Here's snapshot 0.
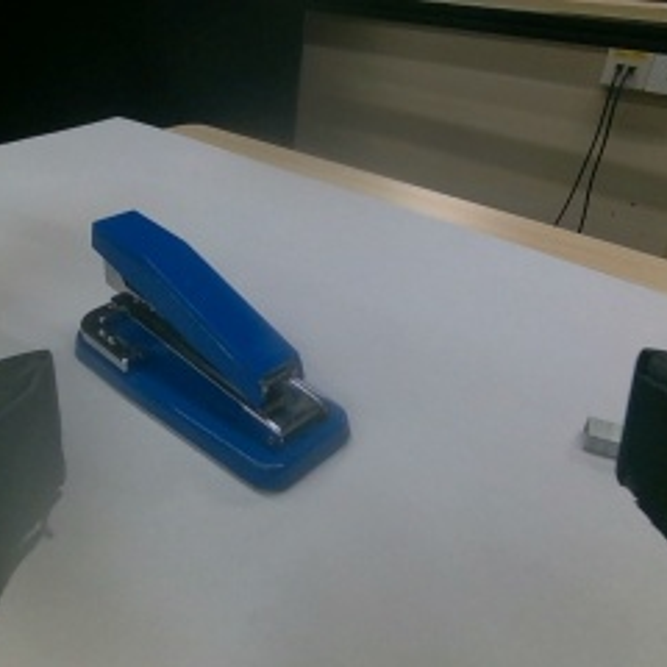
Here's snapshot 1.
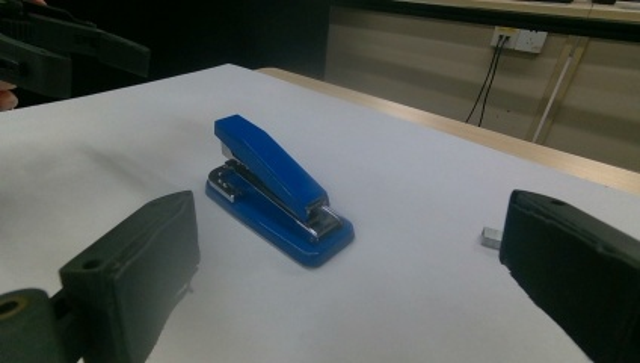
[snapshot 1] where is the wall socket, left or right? right
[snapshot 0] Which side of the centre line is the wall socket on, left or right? right
